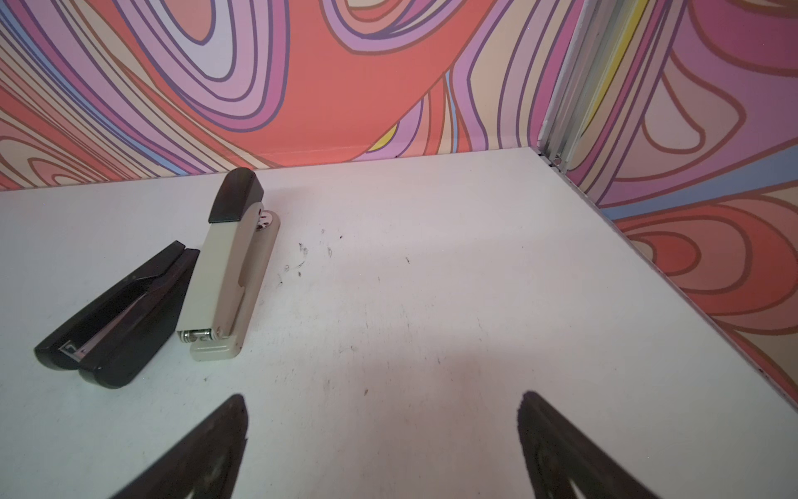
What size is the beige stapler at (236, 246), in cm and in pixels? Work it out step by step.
Real size ≈ 14.8 cm
Opposite edges: (202, 360), (257, 179)
Apparent size = √((257 − 202)² + (360 − 179)²) = 189 px
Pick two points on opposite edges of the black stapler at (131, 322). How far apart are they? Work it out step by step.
Real size ≈ 5.6 cm
Opposite edges: (106, 290), (155, 352)
Apparent size = √((155 − 106)² + (352 − 290)²) = 79 px
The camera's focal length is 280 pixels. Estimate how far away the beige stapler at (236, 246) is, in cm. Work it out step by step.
Distance from the camera = focal length × real size ÷ apparent size = 280 × 14.8 ÷ 189 = 21.9 cm
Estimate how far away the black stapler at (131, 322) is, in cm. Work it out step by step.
Distance from the camera = focal length × real size ÷ apparent size = 280 × 5.6 ÷ 79 = 19.8 cm
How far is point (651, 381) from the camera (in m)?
0.180
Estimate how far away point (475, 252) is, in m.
0.267
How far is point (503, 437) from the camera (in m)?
0.162
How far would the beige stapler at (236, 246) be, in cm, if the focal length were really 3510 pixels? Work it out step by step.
Distance from the camera = focal length × real size ÷ apparent size = 3510 × 14.8 ÷ 189 = 274.9 cm
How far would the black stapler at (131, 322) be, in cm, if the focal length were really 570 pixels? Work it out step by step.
Distance from the camera = focal length × real size ÷ apparent size = 570 × 5.6 ÷ 79 = 40.4 cm
